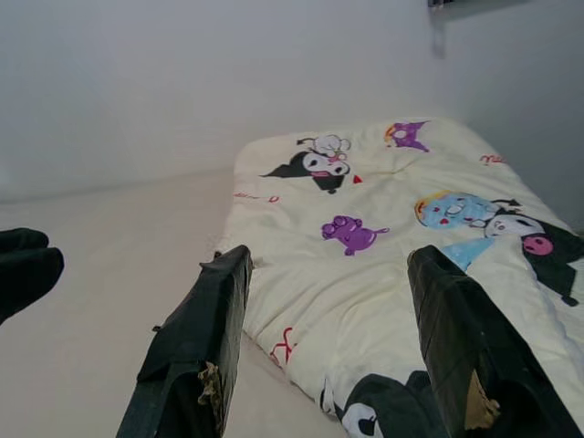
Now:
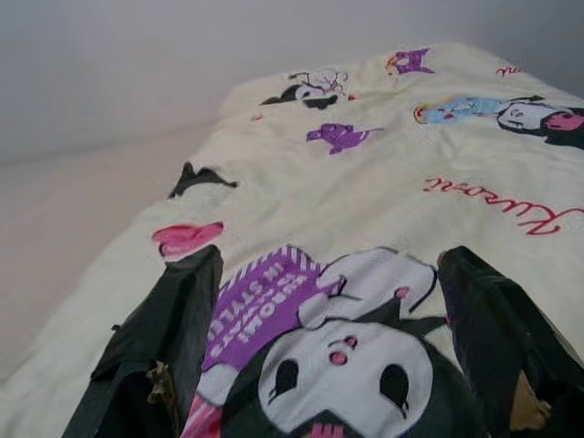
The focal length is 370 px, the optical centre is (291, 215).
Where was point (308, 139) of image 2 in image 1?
[324, 234]
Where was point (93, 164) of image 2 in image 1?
[111, 218]
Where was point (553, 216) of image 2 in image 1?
hidden
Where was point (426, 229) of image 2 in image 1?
hidden
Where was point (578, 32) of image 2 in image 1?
[551, 109]
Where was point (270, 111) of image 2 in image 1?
[284, 189]
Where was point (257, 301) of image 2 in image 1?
out of view
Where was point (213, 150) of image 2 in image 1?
[239, 238]
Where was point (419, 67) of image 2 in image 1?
[414, 141]
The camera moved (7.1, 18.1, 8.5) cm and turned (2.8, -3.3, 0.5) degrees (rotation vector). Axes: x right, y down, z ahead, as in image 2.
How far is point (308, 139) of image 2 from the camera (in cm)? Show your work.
Same point in image 1: (324, 234)
Lens distortion: small
Corrected for the turn = (324, 234) rotated by (-2.8, 3.3, -0.5) degrees = (346, 252)
Parallax in y = 252 - 139 = 113 px
Pixels from centre = 252 - 215 = 37 px
Depth = (focal length · move down - pixels from centre · move ahead) / parallax = (370 · 18.1 - 37 · 8.5) / 113 = (6697 - 314.5) / 113 = 6382.5 / 113 = 56.5 cm
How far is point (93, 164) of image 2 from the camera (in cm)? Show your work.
Same point in image 1: (111, 218)
Lens distortion: small
Corrected for the turn = (111, 218) rotated by (-2.8, 3.3, -0.5) degrees = (137, 237)
Parallax in y = 237 - 164 = 73 px
Pixels from centre = 237 - 215 = 22 px
Depth = (focal length · move down - pixels from centre · move ahead) / parallax = (370 · 18.1 - 22 · 8.5) / 73 = (6697 - 187) / 73 = 6510 / 73 = 89.2 cm
